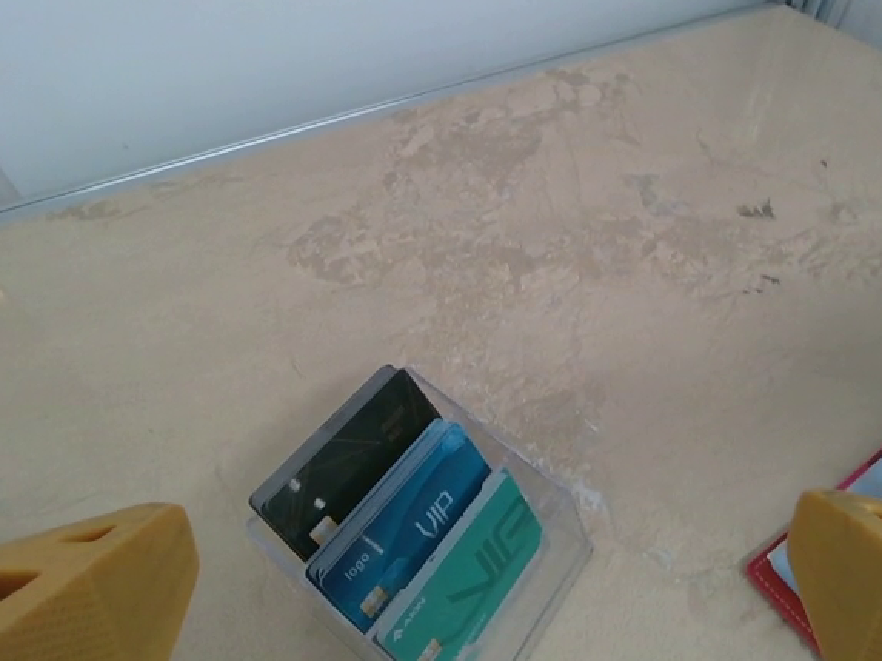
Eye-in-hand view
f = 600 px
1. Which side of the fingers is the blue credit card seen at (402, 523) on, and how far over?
Left by 0.035 meters.
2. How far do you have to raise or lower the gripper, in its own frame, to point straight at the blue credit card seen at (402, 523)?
Down by 0.127 meters.
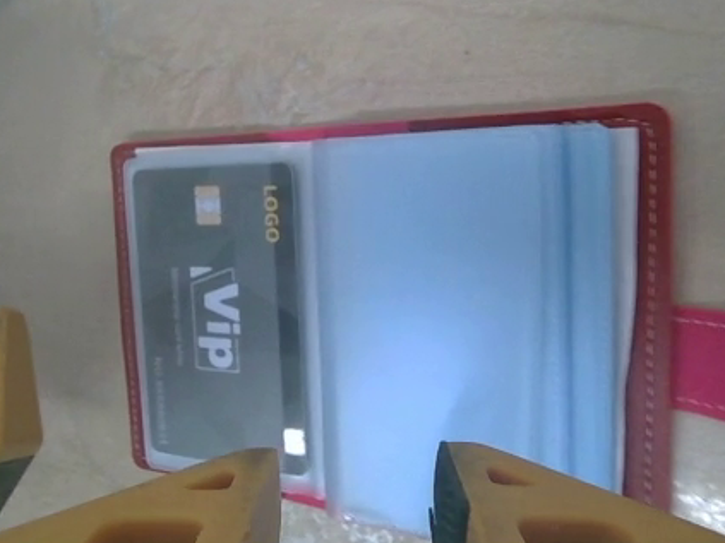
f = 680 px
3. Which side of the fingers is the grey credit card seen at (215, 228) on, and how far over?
Left by 0.042 meters.
